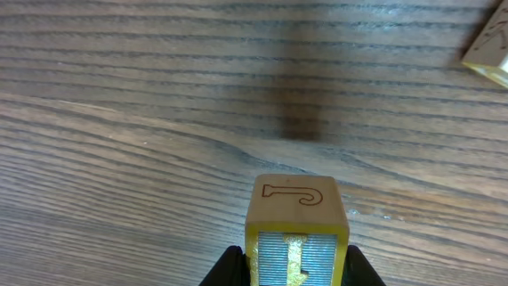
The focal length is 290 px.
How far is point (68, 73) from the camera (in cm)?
14.0
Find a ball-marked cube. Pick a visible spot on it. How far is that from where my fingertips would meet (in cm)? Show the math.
Where the fingertips would meet: pixel (281, 263), depth ≈ 9.5 cm
Ball-marked cube: pixel (296, 219), depth ≈ 8.3 cm
Forward = object depth - fingertip depth = 8.3 - 9.5 = -1.2 cm
Right of the fingertips ≈ 0.5 cm
Down from the fingertips ≈ -1.7 cm
Distance = √(forward² + right² + down²) = √((-1.2)² + 0.5² + (-1.7)²) = 2.1 cm
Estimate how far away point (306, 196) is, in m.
0.093
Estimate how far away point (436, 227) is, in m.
0.157
